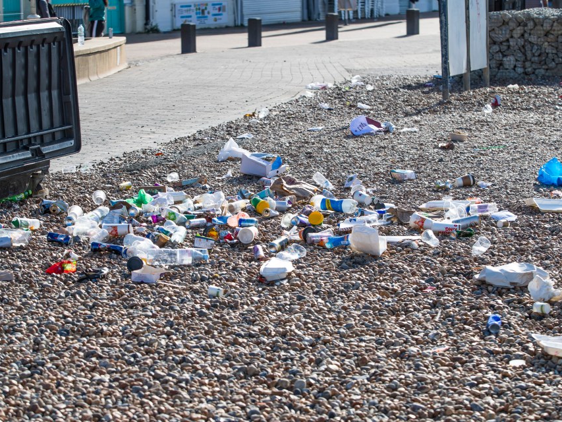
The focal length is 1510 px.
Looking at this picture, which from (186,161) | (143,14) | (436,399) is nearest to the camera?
(436,399)

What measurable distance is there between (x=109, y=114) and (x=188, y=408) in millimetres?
14322

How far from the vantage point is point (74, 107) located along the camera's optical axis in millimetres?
12176

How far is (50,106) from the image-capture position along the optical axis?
11.9m

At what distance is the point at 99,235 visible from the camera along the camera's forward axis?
1017 centimetres

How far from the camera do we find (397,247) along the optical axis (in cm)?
966

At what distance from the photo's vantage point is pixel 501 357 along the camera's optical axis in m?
6.73

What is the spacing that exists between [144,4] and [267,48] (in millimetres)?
14016

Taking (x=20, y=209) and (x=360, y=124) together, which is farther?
(x=360, y=124)

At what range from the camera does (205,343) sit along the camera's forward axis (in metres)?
7.01

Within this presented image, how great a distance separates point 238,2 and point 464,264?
4620 cm

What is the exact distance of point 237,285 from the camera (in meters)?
8.45

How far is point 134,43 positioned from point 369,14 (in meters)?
19.3

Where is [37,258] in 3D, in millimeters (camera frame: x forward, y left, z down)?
(9396, 1512, 293)

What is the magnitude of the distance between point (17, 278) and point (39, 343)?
68.8 inches

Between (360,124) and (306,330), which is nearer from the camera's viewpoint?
(306,330)

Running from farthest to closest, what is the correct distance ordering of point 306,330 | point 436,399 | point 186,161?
point 186,161
point 306,330
point 436,399

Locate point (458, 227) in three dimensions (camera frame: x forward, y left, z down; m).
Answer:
(10.14, -1.19, 0.11)

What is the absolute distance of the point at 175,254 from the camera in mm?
9324

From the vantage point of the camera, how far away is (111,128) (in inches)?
715

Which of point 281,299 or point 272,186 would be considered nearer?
point 281,299

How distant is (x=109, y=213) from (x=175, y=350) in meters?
4.25

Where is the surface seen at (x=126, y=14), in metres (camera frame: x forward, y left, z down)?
(49.31, 5.03, -6.41)
